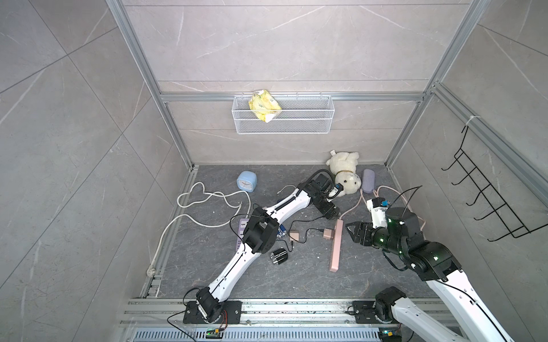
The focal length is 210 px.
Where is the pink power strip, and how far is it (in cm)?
(338, 243), 88.5 cm
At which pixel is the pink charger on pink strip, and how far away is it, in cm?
(327, 235), 92.6 cm
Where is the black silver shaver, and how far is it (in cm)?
(280, 256), 85.5 cm
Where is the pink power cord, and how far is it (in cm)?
(385, 186), 110.5 cm
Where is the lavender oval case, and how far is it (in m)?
(368, 174), 1.150 m
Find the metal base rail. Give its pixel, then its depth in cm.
(141, 321), 73.8 cm
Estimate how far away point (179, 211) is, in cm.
105.6
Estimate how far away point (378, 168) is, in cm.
122.7
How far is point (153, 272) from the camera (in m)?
0.876
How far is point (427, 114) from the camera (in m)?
0.962
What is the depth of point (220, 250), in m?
0.909
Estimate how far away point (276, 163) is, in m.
1.252
